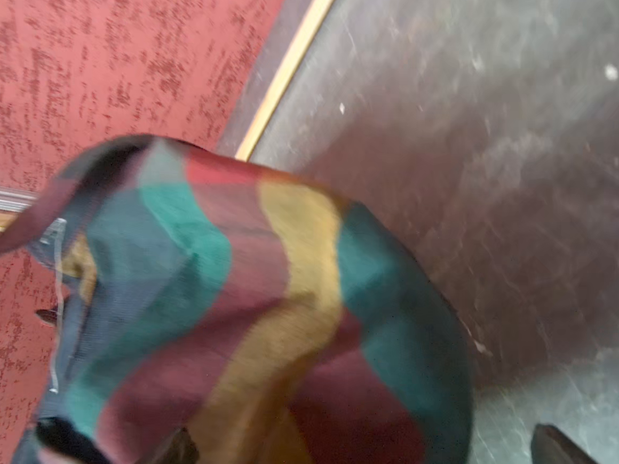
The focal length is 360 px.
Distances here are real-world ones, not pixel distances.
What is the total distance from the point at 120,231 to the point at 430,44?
0.234 m

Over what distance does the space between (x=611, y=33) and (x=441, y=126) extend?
101 mm

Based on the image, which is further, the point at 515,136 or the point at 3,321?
the point at 3,321

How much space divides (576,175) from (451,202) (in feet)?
0.242

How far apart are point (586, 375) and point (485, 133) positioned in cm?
13.4

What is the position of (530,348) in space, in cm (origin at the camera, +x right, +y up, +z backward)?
(10.9, -5.3, -16.2)

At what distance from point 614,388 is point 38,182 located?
1.010 m

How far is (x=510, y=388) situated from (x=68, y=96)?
2.521 ft

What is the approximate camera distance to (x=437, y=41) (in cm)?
25.6

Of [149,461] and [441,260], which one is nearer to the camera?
[149,461]

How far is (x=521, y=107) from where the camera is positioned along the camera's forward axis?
0.618ft

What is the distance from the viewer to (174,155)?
0.554 ft

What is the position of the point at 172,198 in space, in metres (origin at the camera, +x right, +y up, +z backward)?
(-0.058, 0.013, -0.167)

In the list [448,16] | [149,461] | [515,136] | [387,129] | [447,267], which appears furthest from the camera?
[387,129]

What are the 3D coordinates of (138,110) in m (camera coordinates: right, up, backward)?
(-0.303, 0.205, -0.709)

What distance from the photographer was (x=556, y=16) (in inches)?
7.06

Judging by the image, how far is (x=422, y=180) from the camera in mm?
247

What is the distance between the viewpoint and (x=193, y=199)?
16.2cm

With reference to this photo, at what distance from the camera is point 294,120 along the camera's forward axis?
1.484 ft

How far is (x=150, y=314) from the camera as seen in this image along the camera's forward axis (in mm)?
163

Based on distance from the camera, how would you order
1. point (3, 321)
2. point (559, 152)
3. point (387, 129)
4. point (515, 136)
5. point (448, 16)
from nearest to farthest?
point (559, 152) < point (515, 136) < point (448, 16) < point (387, 129) < point (3, 321)

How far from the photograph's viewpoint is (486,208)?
0.647 ft

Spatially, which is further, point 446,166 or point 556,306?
point 446,166
